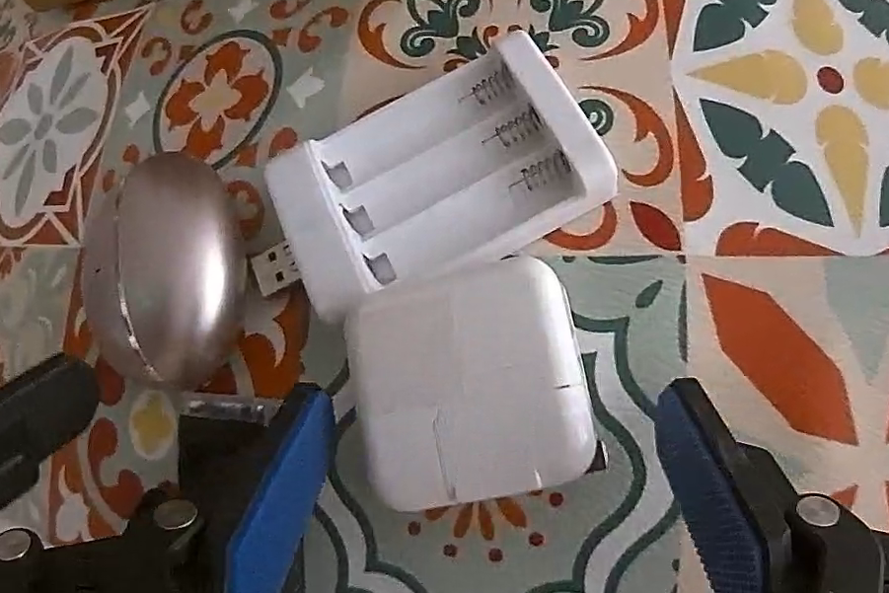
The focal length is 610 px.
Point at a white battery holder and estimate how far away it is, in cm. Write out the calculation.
Position in the image: (485, 158)
Opposite edges: (295, 258), (578, 107)
Span in the image = √((578 − 295)² + (258 − 107)²) = 321 px
Actual span ≈ 7.2 cm
Distance from the camera = focal length × actual span ÷ span in the image = 610 × 7.2 ÷ 321 = 13.7 cm
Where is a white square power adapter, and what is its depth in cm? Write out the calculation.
Position in the image: (470, 385)
Opposite edges: (357, 407), (581, 362)
Span in the image = √((581 − 357)² + (407 − 362)²) = 228 px
Actual span ≈ 4.3 cm
Distance from the camera = focal length × actual span ÷ span in the image = 610 × 4.3 ÷ 228 = 11.5 cm
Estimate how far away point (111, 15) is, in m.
0.20
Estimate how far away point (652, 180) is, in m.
0.14
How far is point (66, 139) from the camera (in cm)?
18.6
